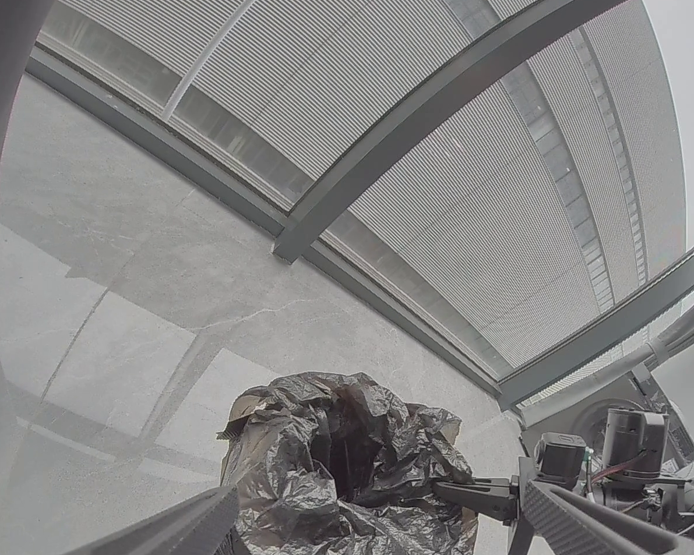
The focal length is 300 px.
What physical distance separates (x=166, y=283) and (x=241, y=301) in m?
0.16

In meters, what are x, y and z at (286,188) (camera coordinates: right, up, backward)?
(-0.177, 0.260, -0.885)

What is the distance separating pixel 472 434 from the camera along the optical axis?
97.6 centimetres

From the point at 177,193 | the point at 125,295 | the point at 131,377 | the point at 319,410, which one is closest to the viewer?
the point at 319,410

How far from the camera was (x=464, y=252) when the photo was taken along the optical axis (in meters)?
1.01

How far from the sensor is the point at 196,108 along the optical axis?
72.8 centimetres

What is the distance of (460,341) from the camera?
4.259 feet

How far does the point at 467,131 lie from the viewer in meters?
0.77

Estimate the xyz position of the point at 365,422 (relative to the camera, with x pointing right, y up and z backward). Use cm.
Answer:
(1.5, -13.3, -25.7)

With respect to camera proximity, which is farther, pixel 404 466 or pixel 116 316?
pixel 116 316

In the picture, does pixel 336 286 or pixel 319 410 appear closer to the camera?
pixel 319 410

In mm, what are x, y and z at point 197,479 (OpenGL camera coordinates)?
(-204, -251, -317)

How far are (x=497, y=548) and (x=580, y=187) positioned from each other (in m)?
1.23

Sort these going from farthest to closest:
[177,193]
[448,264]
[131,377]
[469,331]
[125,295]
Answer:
[469,331]
[448,264]
[177,193]
[125,295]
[131,377]

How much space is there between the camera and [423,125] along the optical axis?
2.198 feet

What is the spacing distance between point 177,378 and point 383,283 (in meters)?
0.78

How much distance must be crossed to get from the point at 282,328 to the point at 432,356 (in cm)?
74.8

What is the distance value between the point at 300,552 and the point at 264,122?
878 mm

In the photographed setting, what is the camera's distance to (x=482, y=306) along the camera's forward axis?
117.5cm

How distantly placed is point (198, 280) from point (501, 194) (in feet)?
2.88

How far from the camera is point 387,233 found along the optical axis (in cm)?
95.4

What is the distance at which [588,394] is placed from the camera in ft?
4.33

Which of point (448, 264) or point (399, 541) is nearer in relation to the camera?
point (399, 541)
